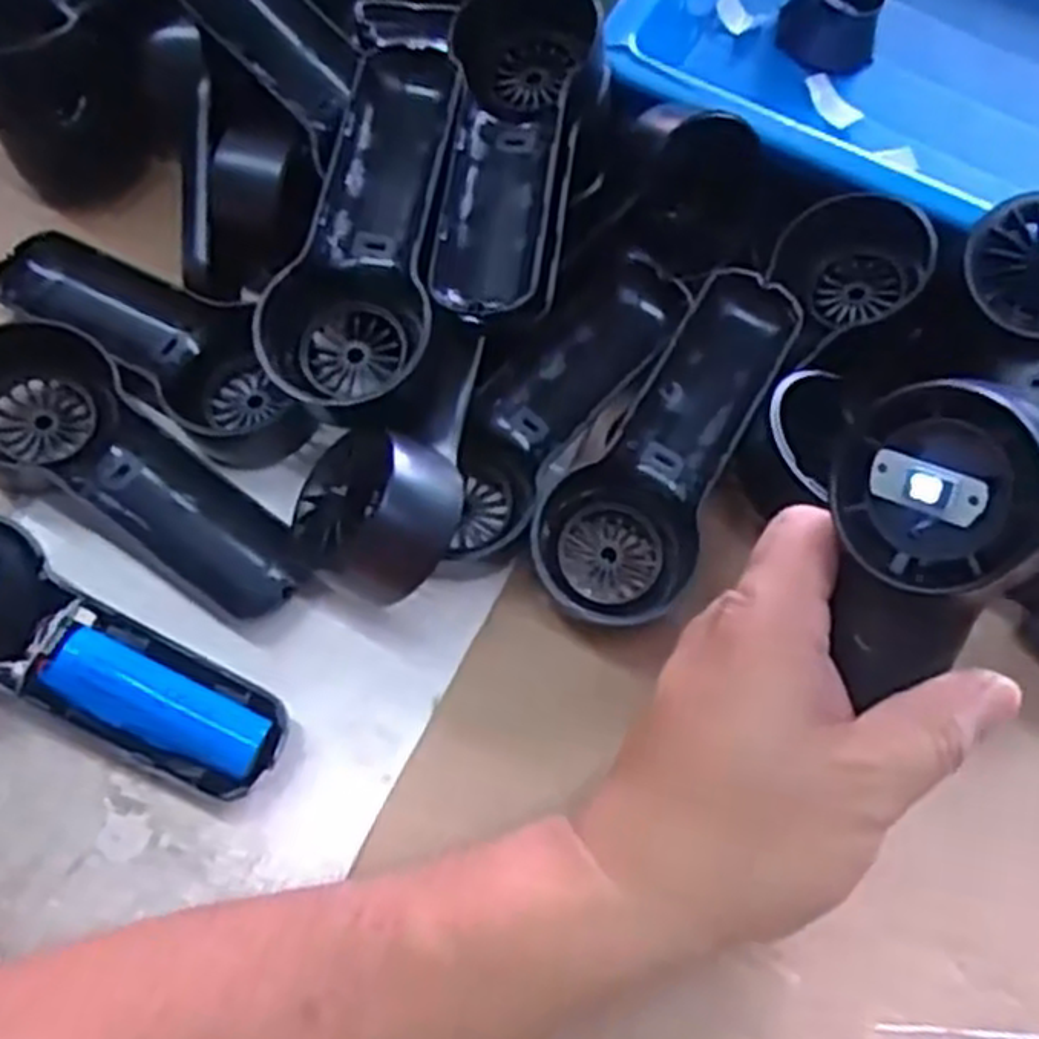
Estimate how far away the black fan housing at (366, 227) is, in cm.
38.0
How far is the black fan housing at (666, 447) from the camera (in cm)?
39.0
